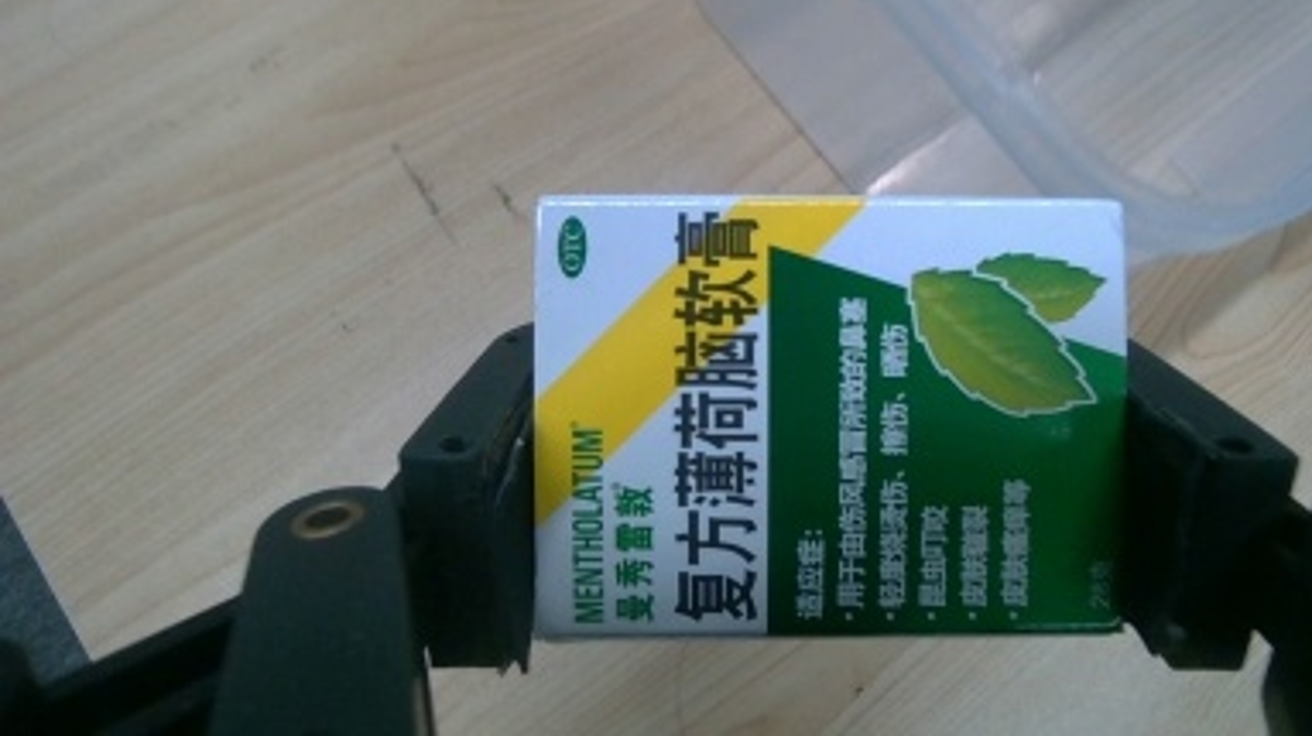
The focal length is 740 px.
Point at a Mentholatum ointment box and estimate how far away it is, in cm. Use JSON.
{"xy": [830, 364], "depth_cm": 7.6}
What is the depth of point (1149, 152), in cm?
24.3
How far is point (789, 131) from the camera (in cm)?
24.2
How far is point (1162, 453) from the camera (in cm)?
7.2
